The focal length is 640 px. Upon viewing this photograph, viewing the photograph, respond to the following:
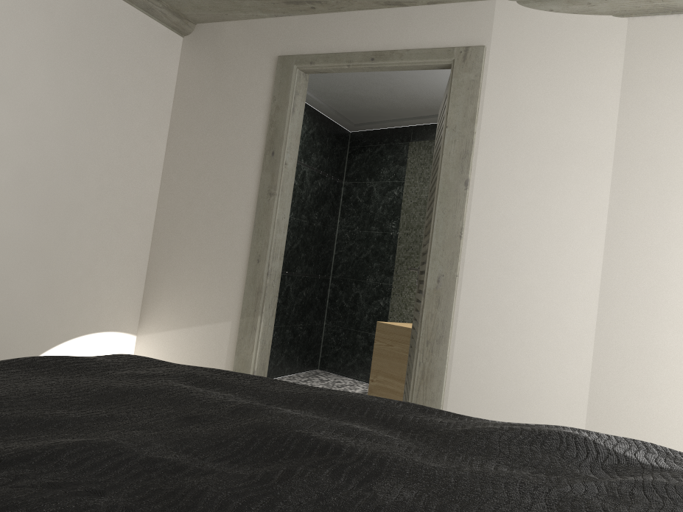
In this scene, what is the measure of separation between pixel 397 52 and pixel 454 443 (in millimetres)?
2954

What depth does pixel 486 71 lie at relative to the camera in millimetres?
3540

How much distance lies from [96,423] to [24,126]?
3.00 meters

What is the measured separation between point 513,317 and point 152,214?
9.03 ft

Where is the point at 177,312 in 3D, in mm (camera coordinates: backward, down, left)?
(-4669, 385, 1098)

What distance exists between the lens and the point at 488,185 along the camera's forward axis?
3485mm

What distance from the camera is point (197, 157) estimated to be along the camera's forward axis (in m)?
4.72

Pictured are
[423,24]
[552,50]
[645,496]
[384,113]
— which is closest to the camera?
[645,496]

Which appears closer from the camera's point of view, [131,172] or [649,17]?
[649,17]

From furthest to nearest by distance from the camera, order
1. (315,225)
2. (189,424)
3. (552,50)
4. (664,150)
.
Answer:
(315,225) > (552,50) > (664,150) > (189,424)

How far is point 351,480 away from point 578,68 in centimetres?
293

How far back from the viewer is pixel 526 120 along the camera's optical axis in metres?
3.43

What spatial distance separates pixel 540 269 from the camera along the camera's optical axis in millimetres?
3335

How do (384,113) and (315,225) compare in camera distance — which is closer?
(384,113)

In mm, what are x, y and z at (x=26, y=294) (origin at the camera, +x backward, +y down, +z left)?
(-4022, 214, 1759)

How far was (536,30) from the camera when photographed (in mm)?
3439

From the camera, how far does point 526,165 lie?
341 cm

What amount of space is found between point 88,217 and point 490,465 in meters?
3.64

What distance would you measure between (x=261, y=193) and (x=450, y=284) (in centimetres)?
149

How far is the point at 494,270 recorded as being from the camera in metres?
3.44

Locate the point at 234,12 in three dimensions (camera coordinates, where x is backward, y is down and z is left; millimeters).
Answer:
(-4491, -1648, 707)

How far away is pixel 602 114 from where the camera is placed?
10.7 feet

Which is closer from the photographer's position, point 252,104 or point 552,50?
point 552,50
